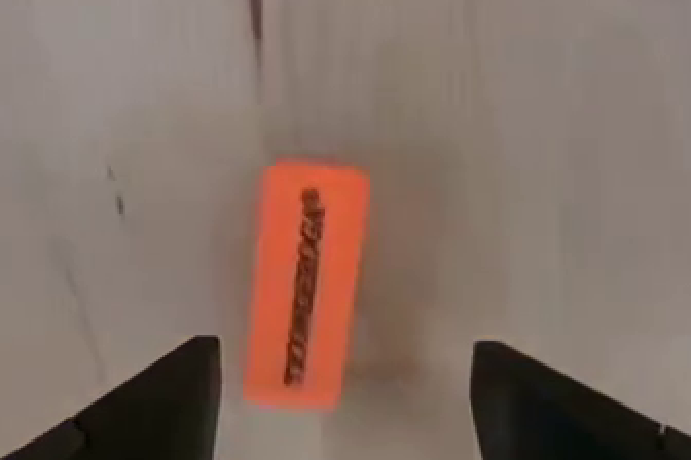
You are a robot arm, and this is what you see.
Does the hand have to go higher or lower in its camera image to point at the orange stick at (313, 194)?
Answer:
Up
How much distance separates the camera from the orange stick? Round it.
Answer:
0.14 m
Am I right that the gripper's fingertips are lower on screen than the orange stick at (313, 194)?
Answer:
Yes
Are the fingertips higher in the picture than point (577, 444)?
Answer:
Yes
